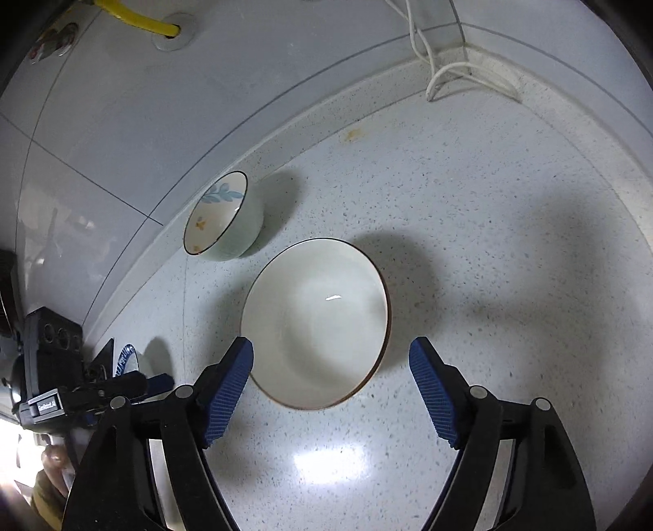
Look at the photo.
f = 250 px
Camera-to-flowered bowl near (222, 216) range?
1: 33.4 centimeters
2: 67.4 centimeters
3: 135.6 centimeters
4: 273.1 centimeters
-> 1
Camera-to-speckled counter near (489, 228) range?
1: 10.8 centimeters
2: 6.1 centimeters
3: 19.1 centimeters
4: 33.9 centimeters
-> 3
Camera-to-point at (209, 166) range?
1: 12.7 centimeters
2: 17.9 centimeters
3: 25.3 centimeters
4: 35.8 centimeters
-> 4
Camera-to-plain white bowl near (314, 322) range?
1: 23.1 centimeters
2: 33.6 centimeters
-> 1
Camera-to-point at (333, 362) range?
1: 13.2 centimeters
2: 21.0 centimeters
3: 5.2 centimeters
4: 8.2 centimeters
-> 2
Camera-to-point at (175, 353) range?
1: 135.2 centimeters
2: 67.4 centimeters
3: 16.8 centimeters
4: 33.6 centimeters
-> 4
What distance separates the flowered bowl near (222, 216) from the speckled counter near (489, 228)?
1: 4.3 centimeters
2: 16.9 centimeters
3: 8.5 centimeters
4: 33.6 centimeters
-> 4
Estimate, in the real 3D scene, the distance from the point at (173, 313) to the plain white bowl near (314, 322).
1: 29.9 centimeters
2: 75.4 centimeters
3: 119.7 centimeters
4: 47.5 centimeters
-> 1
